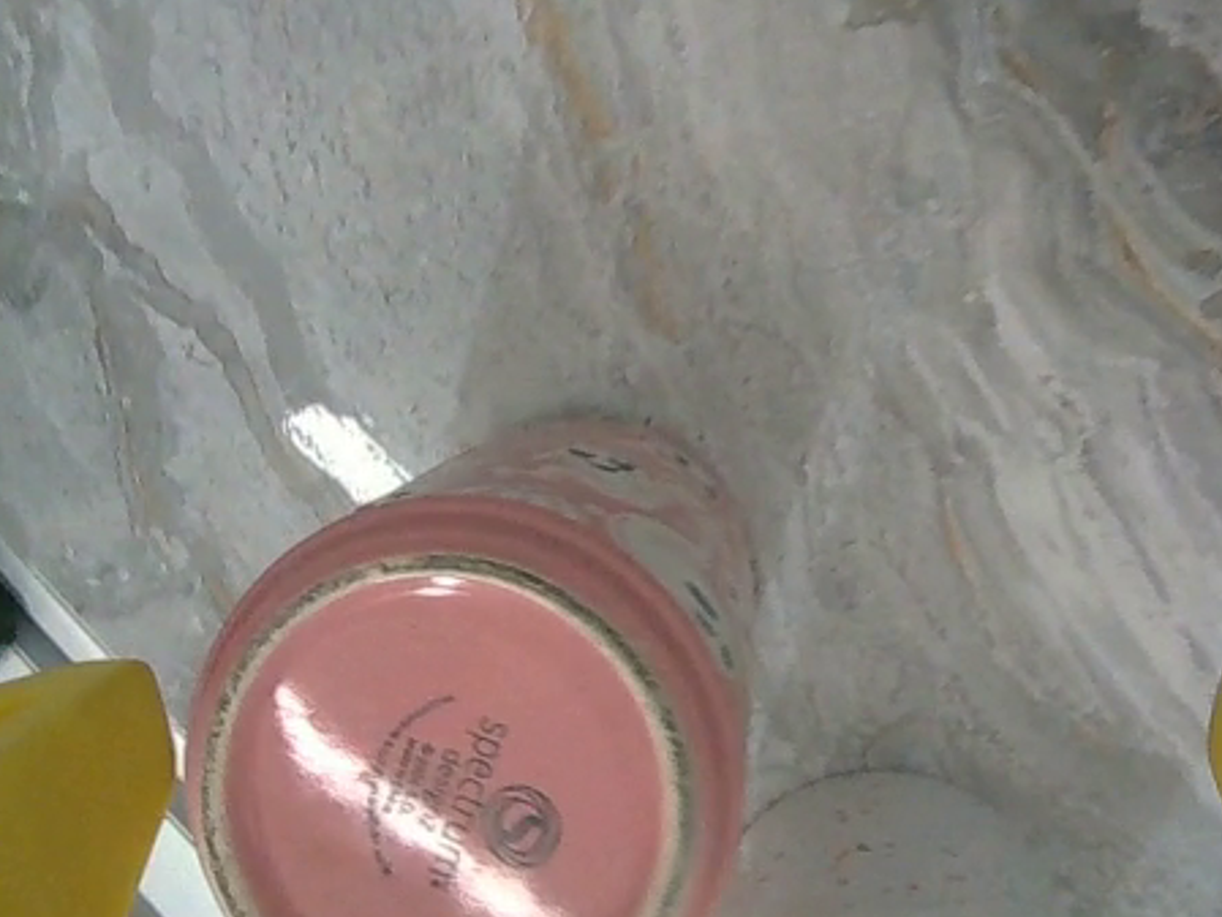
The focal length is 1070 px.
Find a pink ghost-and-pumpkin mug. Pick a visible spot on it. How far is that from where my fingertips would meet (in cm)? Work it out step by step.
Where the fingertips would meet: pixel (693, 705), depth ≈ 9.3 cm
Pink ghost-and-pumpkin mug: pixel (469, 717), depth ≈ 15.3 cm
Ahead = object depth − fingertip depth = 15.3 − 9.3 = 6.0 cm
Right of the fingertips ≈ -3.2 cm
Down from the fingertips ≈ 2.5 cm
Total distance = √(ahead² + right² + down²) = √(6.0² + (-3.2)² + 2.5²) = 7.2 cm
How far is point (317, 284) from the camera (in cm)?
27.4
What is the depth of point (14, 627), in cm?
28.1
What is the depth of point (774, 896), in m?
0.224
